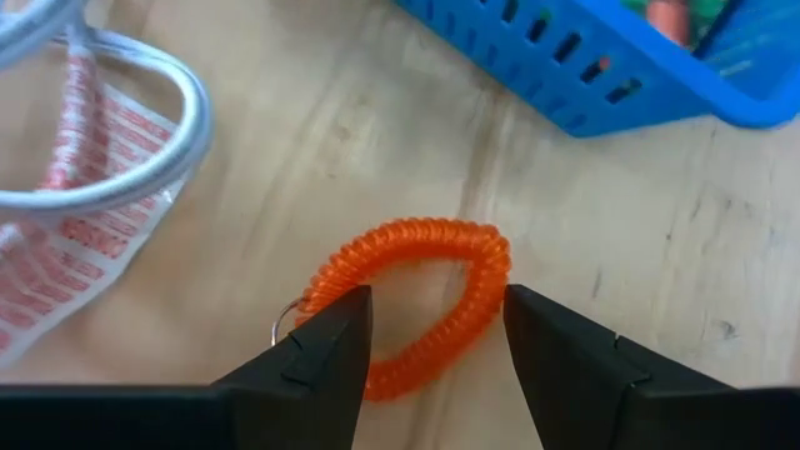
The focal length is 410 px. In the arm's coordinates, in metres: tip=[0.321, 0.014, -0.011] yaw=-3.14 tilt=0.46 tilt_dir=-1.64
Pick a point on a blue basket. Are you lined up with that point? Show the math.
Blue basket: at (543, 43)
Spot straight below the gripper: (440, 299)
Gap right in the picture: about 0.019 m
Gap up in the picture: about 0.055 m
Picture right, in the arm's axes = (cos(yaw), sin(yaw)) = (cos(-3.14), sin(-3.14)) = (-1.000, -0.002)
Picture up, in the arm's axes = (-sin(yaw), cos(yaw)) = (0.002, -1.000)
Move = gap right * picture right + gap up * picture up = 0.019 * (-1.000, -0.002) + 0.055 * (0.002, -1.000) = (-0.019, -0.055) m
Goal = tip + move = (0.321, 0.014) + (-0.019, -0.055) = (0.302, -0.041) m
Distance to move = sqrt((-0.019)^2 + (-0.055)^2) = 0.058 m
Lined up (within 0.02 m)? 0.058 >= 0.02, so no
